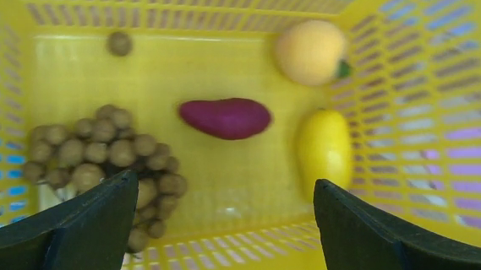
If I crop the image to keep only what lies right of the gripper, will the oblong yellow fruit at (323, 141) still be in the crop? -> yes
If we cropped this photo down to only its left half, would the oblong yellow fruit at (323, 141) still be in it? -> no
